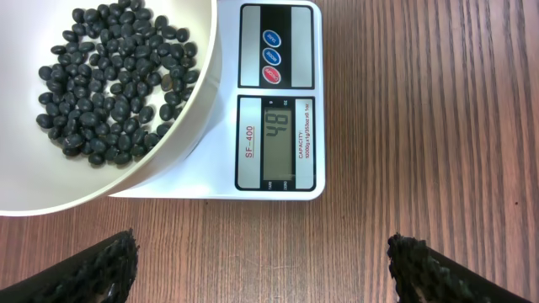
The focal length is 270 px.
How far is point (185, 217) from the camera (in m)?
0.209
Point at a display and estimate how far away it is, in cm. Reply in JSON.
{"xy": [278, 116], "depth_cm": 19.6}
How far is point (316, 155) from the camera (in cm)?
19.2
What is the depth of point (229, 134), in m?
0.194
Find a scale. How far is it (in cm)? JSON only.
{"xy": [255, 160], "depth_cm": 19.1}
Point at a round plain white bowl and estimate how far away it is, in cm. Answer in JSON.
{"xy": [49, 182], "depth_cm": 15.9}
